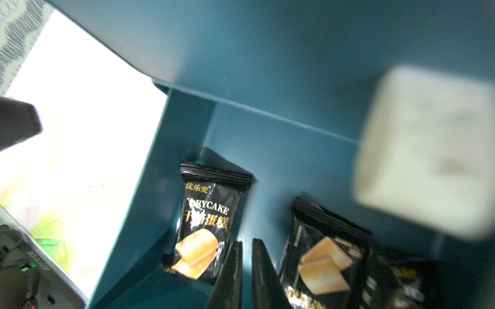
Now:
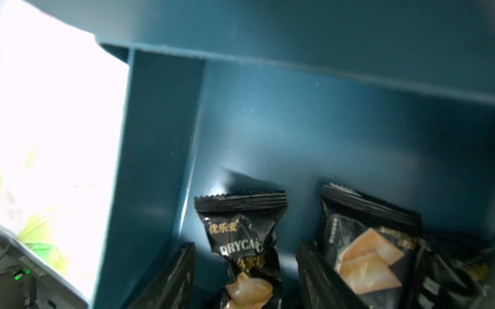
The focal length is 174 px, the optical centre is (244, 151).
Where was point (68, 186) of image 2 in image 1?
[85, 185]
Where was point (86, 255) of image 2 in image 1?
[90, 252]
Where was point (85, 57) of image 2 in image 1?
[116, 78]
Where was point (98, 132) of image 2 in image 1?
[118, 139]
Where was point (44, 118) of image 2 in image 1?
[73, 126]
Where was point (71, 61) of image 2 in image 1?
[104, 81]
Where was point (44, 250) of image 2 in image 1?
[51, 246]
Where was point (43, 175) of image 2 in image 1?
[64, 175]
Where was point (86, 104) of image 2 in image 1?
[111, 116]
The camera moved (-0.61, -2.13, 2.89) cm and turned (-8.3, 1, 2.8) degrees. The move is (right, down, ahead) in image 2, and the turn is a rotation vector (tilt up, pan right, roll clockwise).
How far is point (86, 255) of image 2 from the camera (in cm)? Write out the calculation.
Match in image 1: (90, 252)
Lens distortion: small, but non-square pixels can throw off triangulation
Estimated depth ≈ 22.8 cm
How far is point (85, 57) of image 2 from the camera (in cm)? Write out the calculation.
Match in image 1: (116, 78)
Lens distortion: small, but non-square pixels can throw off triangulation
Estimated depth ≈ 23.4 cm
